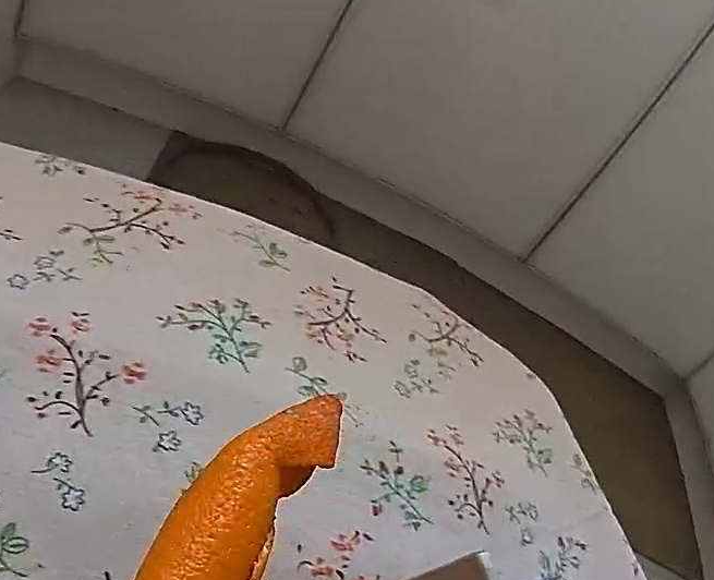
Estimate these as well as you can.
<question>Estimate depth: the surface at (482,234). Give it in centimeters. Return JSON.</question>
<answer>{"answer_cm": 99.3}</answer>
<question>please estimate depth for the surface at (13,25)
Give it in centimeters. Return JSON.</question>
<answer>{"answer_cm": 79.6}</answer>
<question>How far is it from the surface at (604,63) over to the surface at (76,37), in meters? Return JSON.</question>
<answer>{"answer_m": 0.686}</answer>
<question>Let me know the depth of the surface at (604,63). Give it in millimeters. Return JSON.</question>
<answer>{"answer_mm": 811}</answer>
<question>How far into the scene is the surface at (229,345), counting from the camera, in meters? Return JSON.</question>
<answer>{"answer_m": 0.307}</answer>
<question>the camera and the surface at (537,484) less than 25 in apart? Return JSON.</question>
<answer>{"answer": true}</answer>
